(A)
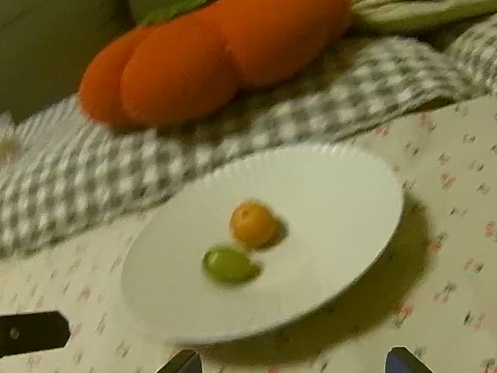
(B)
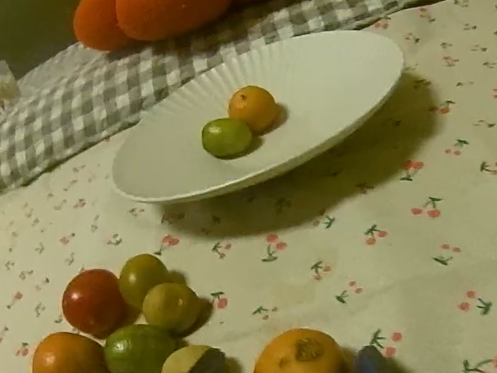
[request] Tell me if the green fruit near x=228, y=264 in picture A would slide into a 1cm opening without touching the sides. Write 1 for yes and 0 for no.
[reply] 0
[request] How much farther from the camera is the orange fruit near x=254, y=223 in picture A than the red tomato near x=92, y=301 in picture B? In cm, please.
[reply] 11.4cm
